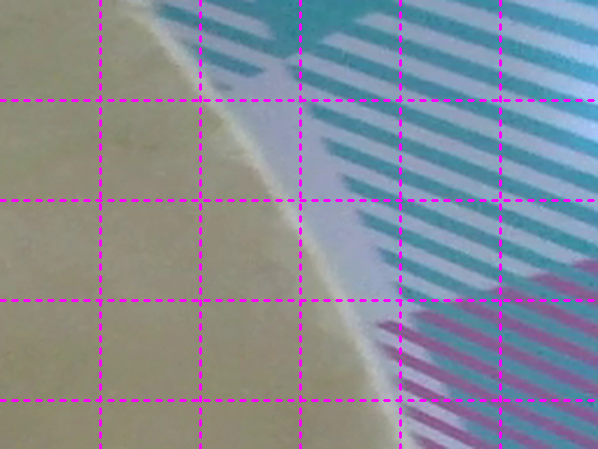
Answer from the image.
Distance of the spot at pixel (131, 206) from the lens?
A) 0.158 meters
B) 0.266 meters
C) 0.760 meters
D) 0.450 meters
A

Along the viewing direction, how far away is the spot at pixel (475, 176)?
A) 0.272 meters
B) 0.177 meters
A

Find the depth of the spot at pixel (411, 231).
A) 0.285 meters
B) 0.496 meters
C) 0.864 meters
A

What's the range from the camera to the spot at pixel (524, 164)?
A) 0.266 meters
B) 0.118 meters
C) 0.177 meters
A

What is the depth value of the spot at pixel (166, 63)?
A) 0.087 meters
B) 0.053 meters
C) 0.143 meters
C

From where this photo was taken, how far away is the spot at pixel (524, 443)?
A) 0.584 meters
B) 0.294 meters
B

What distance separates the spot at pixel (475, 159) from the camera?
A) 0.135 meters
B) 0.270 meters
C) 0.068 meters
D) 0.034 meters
B

